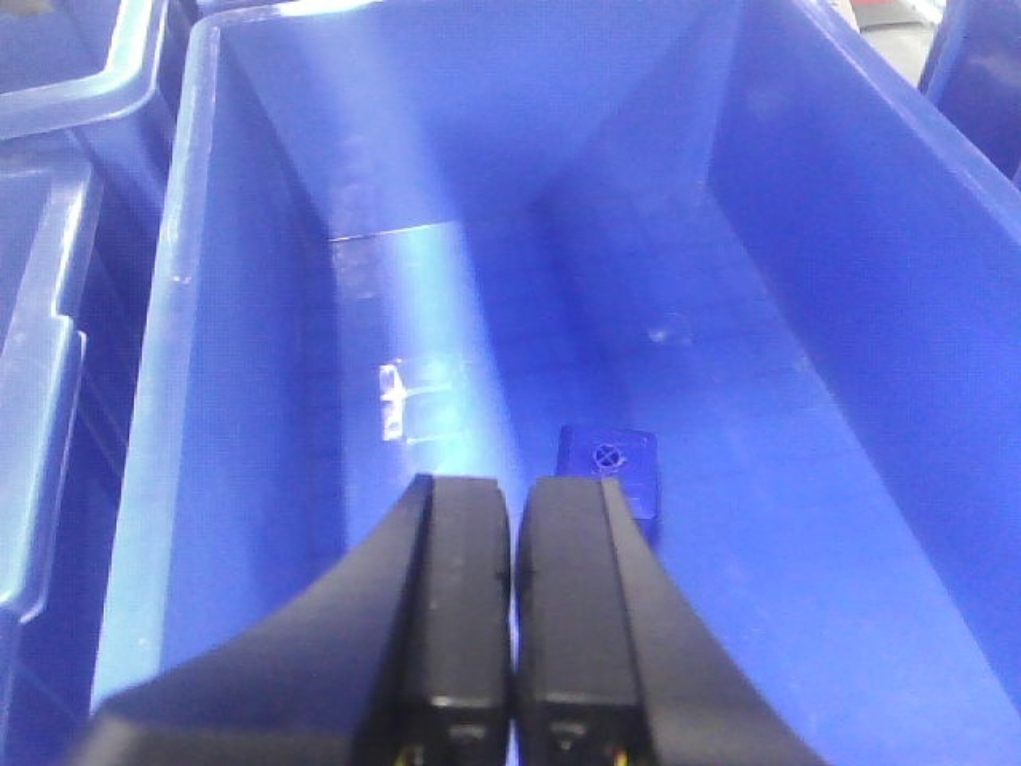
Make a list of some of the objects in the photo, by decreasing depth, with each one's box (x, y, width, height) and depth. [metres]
1. blue plastic bin: [94, 0, 927, 766], 0.565 m
2. blue plastic bin: [920, 0, 101, 182], 0.504 m
3. blue plastic bin: [0, 0, 196, 231], 0.385 m
4. small blue cube: [557, 426, 102, 115], 0.352 m
5. blue plastic bin: [0, 140, 140, 626], 0.309 m

